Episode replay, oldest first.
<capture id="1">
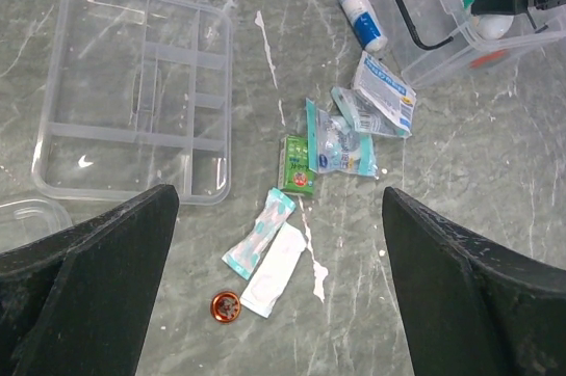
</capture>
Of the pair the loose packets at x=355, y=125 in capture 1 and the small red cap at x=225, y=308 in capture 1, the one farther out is the loose packets.
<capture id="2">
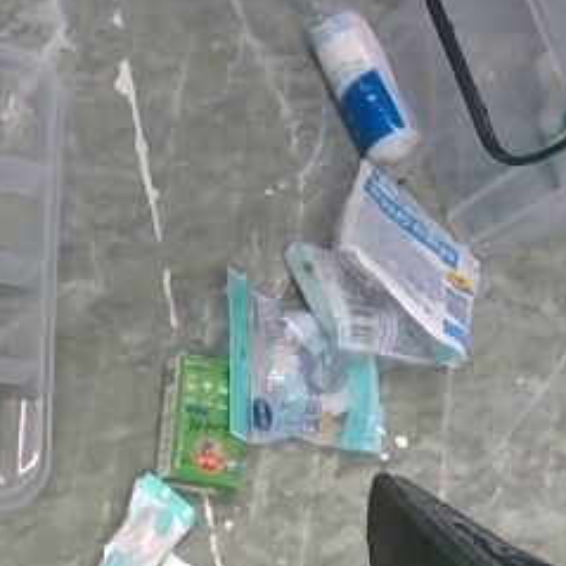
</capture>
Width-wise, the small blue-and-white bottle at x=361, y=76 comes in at 0.033 meters.
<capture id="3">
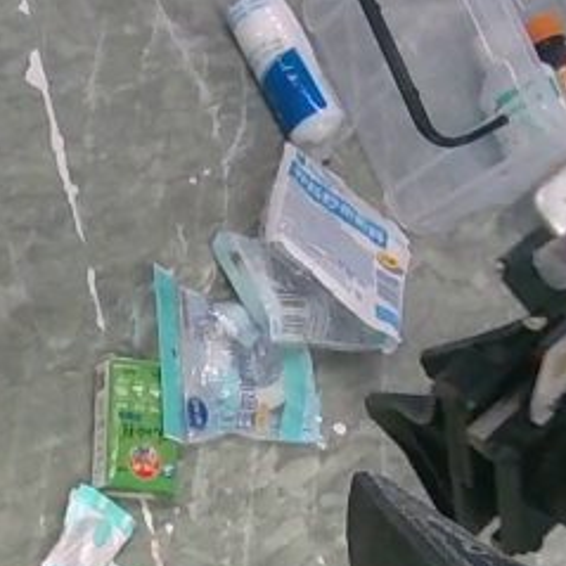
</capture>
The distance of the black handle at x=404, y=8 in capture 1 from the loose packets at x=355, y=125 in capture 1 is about 0.155 meters.
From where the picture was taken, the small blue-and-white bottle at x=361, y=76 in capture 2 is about 0.494 meters away.
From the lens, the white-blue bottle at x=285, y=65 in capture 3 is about 0.481 meters away.
